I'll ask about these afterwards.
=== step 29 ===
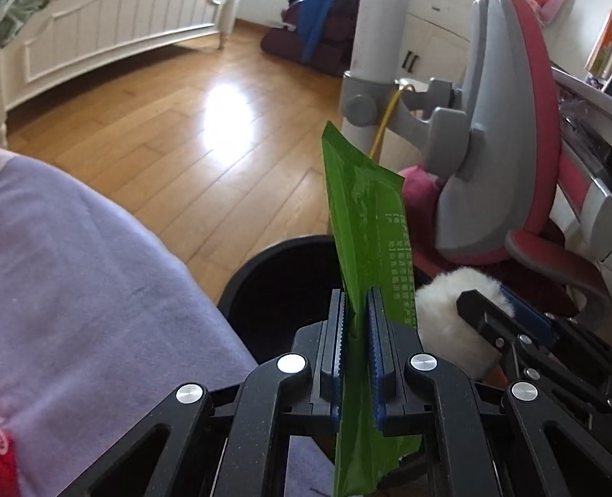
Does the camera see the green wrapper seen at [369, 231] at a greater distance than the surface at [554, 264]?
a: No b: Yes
a
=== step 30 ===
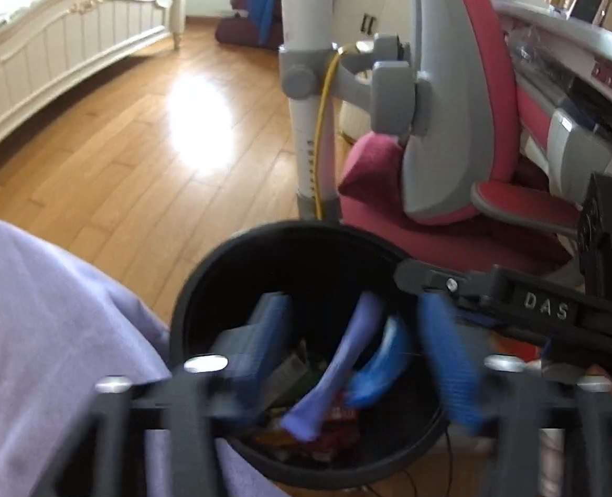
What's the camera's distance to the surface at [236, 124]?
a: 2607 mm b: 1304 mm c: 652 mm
b
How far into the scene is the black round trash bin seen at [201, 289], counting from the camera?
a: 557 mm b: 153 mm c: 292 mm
c
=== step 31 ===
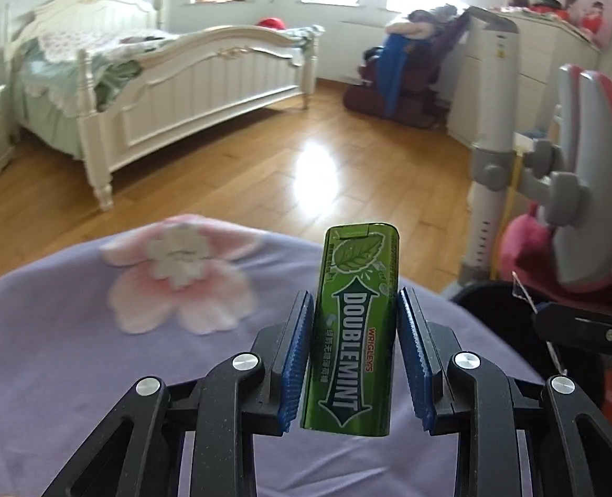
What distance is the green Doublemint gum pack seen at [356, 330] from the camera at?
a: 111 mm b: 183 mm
a
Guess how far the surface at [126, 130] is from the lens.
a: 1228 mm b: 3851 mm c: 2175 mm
a
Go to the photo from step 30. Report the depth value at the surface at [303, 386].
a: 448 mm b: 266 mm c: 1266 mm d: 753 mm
a
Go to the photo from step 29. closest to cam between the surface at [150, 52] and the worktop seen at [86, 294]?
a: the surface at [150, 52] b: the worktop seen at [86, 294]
b
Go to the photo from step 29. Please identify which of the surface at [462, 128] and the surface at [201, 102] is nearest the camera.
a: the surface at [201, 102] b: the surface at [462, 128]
b
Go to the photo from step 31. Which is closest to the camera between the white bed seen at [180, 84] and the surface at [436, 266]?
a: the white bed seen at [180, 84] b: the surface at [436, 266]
b
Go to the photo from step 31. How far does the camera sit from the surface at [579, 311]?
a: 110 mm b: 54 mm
a
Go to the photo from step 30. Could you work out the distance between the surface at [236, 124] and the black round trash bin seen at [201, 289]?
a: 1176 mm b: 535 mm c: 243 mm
a
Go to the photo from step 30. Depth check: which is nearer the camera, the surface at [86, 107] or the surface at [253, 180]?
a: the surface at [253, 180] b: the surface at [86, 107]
a
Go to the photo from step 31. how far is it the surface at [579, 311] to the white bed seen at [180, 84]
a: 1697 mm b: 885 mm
a
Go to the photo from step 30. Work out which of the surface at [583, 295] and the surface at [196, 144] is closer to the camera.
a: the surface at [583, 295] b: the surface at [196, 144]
a
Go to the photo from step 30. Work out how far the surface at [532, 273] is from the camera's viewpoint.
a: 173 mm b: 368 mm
b
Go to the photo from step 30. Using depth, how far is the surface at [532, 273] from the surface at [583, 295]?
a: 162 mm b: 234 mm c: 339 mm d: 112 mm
c
